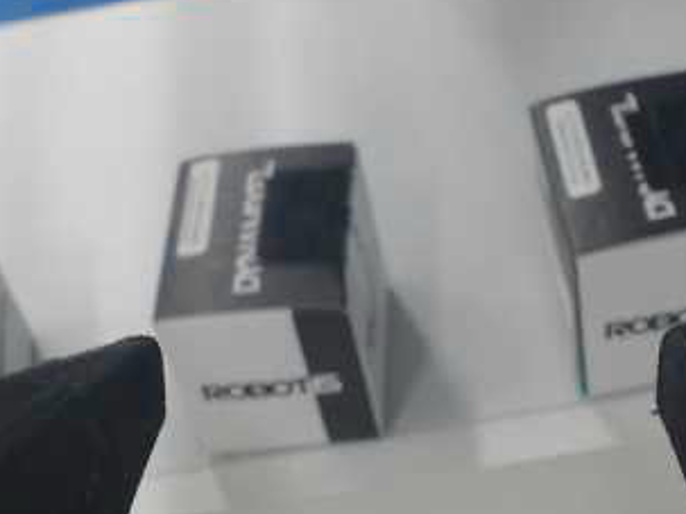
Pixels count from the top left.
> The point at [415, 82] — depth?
48.3cm
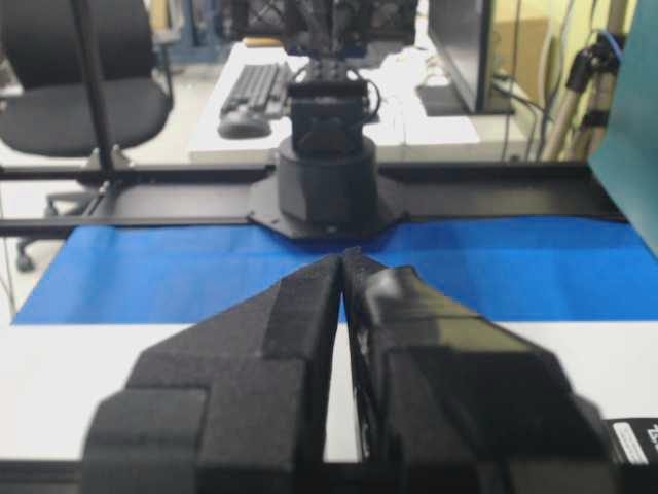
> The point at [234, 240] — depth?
78.3cm
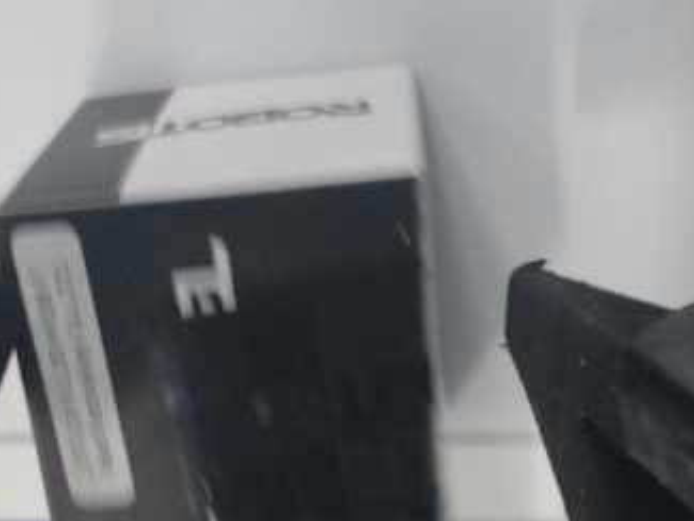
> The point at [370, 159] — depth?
15.4cm
